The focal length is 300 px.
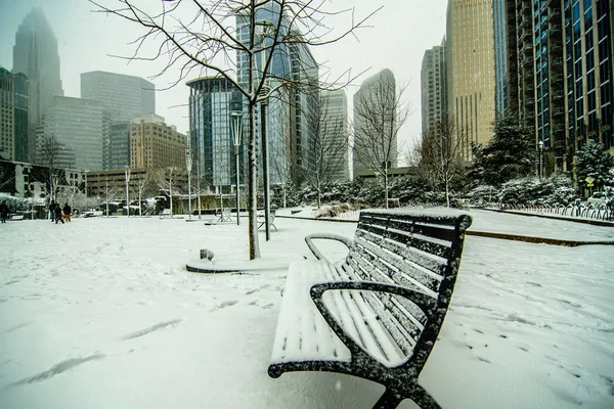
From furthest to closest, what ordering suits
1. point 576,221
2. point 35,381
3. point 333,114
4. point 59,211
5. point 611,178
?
point 333,114 > point 59,211 > point 611,178 > point 576,221 > point 35,381

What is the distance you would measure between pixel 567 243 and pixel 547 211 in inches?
511

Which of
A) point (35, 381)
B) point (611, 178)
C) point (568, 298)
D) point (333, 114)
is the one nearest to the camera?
point (35, 381)

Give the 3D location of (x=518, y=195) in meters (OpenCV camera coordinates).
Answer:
(16.03, -0.66, 22.48)

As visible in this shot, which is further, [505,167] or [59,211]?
[505,167]

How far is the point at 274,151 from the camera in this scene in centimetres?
2959

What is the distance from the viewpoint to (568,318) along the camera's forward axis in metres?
2.65

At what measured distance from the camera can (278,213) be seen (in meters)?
25.6

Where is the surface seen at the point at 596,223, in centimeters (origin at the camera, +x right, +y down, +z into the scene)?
(1025, 67, 1052)

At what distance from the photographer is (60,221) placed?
70.5 ft

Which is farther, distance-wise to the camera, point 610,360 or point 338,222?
point 338,222

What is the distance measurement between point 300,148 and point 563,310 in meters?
32.7

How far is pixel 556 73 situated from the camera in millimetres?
38812

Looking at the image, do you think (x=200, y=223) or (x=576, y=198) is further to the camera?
(x=576, y=198)

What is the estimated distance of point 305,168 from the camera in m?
27.1

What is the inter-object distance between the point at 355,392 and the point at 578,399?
47.6 inches

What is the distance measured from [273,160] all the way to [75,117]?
66.5ft

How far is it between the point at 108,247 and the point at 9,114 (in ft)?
12.9

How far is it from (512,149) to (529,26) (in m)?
33.8

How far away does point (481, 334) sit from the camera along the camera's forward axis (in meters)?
2.33

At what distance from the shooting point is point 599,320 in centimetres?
261

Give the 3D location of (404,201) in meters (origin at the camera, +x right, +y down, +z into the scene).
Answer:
(8.41, -0.22, 25.52)

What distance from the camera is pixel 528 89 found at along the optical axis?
47812 mm
